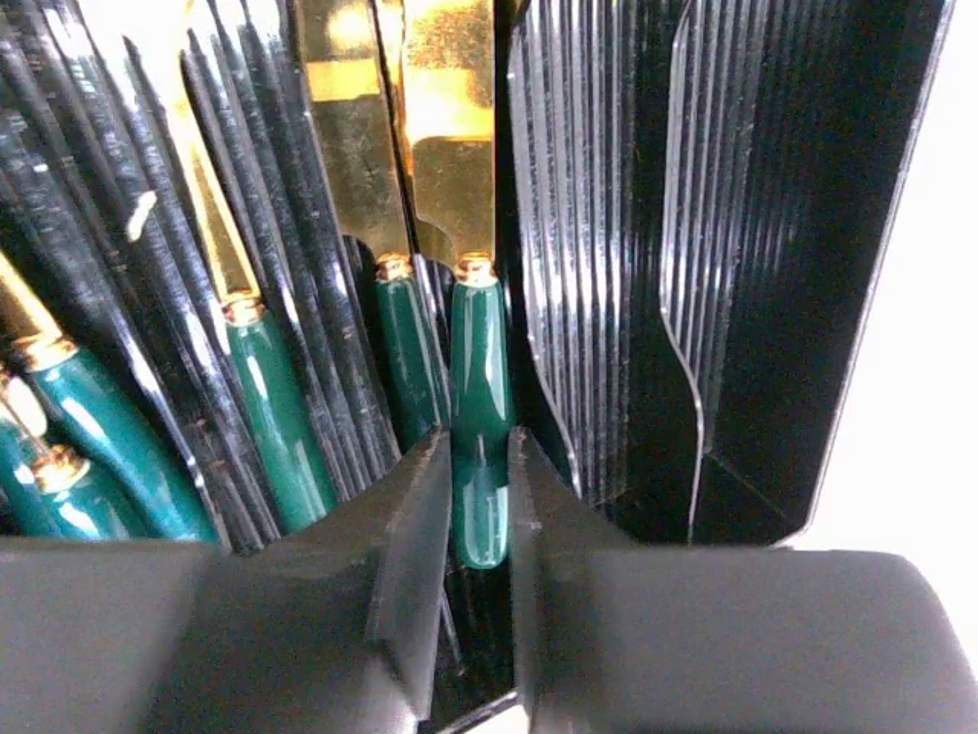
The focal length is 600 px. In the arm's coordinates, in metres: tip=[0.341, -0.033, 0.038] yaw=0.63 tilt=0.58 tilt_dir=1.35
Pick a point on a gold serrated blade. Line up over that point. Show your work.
Gold serrated blade: pixel (450, 45)
Spot straight below the gripper: (479, 439)
Gap right in the image ≈ -0.001 m
Gap up in the image ≈ 0.087 m
Image right, in the arm's axes = (cos(yaw), sin(yaw)) = (cos(0.63), sin(0.63)) = (0.808, 0.589)
Image up, in the arm's axes = (-sin(yaw), cos(yaw)) = (-0.589, 0.808)
Move = gap right · image right + gap up · image up = -0.001 · (0.808, 0.589) + 0.087 · (-0.589, 0.808) = (-0.052, 0.070) m
New position = tip + move = (0.341, -0.033) + (-0.052, 0.070) = (0.289, 0.037) m
Distance to move = √((-0.052)² + 0.070²) = 0.087 m
Already lined up (within 0.02 m)? 0.087 ≥ 0.02, so no
